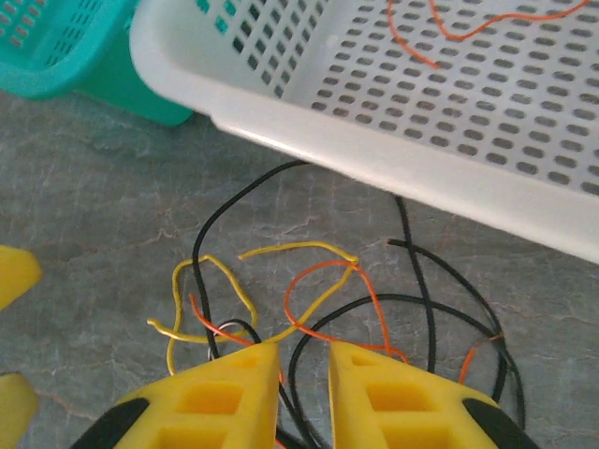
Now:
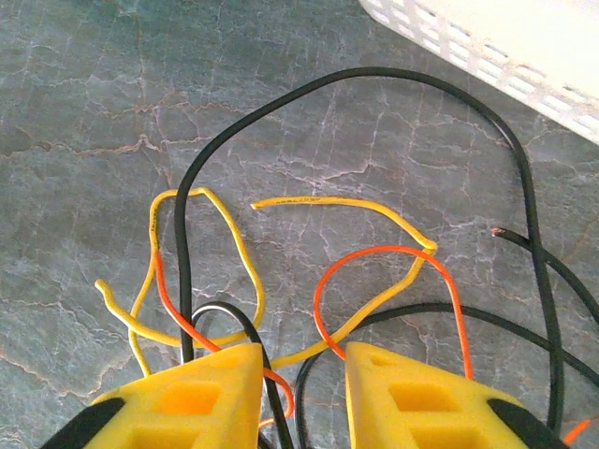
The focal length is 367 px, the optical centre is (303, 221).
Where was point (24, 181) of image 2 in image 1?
[80, 277]
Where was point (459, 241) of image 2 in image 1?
[374, 254]
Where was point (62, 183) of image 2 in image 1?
[107, 273]
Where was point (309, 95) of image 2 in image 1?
[265, 184]
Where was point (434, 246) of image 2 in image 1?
[357, 260]
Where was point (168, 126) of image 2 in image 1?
[177, 220]
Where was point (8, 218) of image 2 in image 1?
[70, 306]
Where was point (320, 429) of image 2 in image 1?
[311, 405]
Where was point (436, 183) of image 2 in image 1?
[352, 222]
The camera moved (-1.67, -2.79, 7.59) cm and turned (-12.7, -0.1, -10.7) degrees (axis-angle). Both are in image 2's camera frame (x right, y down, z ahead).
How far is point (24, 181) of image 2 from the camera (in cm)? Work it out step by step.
In image 1: (80, 277)
Lens distortion: small
Corrected for the turn = (80, 277) rotated by (12.7, 0.1, 10.7) degrees = (81, 153)
Shift in x = 81 - 24 = 57 px
Pixels from centre = 81 - 303 = -222 px
Depth = (focal length * move right - pixels from centre * move ahead) / shift = (367 * (-1.67) - (-222) * 7.59) / 57 = (-612.89 - (-1684.98)) / 57 = 1072.09 / 57 = 18.8 cm
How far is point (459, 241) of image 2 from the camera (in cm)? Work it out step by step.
In image 1: (374, 254)
Lens distortion: small
Corrected for the turn = (374, 254) rotated by (12.7, 0.1, 10.7) degrees = (375, 186)
Shift in x = 375 - 459 = -84 px
Pixels from centre = 375 - 303 = 72 px
Depth = (focal length * move right - pixels from centre * move ahead) / shift = (367 * (-1.67) - 72 * 7.59) / (-84) = (-612.89 - 546.48) / (-84) = -1159.37 / (-84) = 13.8 cm
